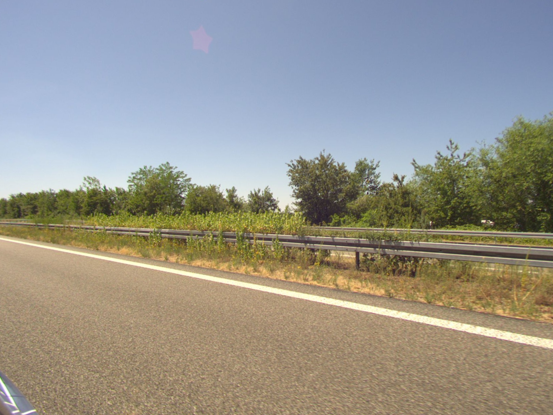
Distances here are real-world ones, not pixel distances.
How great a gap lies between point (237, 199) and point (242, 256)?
142ft

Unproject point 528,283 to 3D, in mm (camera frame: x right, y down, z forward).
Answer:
(4347, 1284, 6035)

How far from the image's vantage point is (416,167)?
3042cm

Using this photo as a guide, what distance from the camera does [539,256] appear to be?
593 cm

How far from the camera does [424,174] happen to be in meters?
30.8

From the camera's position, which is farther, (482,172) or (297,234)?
(482,172)

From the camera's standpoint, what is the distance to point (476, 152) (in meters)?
26.4

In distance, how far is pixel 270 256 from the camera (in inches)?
425

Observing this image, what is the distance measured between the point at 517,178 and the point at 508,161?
131 cm

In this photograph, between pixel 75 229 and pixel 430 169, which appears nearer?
pixel 75 229

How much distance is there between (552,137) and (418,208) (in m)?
10.4

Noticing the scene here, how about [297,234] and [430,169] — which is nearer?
[297,234]

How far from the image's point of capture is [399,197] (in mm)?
31286

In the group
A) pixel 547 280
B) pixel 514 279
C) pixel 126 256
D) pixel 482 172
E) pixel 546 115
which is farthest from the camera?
pixel 482 172

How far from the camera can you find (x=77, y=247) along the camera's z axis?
1553cm

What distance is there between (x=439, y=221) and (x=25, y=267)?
29.2 meters

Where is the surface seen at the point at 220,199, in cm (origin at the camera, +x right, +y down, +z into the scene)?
(-832, -119, 5193)

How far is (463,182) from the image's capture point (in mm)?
25806

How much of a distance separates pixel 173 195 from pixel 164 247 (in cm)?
4451

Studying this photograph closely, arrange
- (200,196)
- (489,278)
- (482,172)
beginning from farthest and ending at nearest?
(200,196) → (482,172) → (489,278)

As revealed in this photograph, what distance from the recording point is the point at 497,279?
618cm

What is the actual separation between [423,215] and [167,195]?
40572 millimetres

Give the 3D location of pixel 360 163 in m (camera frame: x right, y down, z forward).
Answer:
(9.42, -4.87, 39.48)
